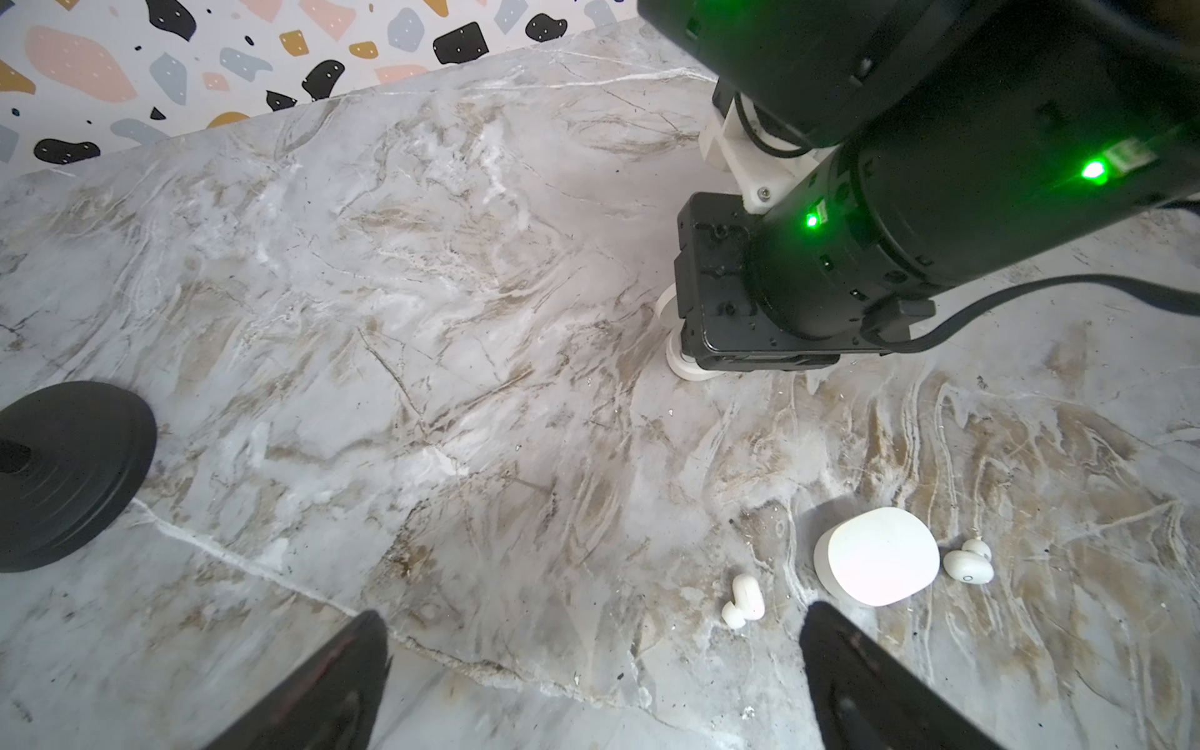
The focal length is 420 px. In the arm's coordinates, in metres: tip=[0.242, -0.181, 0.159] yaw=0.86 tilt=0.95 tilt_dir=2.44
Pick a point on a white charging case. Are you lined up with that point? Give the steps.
White charging case: at (877, 558)
Going straight down, the gripper lands at: (592, 635)
Offset right in the image ≈ 0.148 m
Offset up in the image ≈ 0.031 m
Image right, in the arm's axes = (cos(yaw), sin(yaw)) = (cos(0.86), sin(0.86)) = (0.652, 0.758)
Image up, in the arm's axes = (-sin(yaw), cos(yaw)) = (-0.758, 0.652)
Move = offset right × image right + offset up × image up = 0.148 × (0.652, 0.758) + 0.031 × (-0.758, 0.652) = (0.073, 0.132) m
Goal = tip + move = (0.242, -0.181) + (0.073, 0.132) = (0.315, -0.049) m
Length of the move = √(0.073² + 0.132²) = 0.151 m
Lined up (within 0.02 m)? 0.151 ≥ 0.02, so no
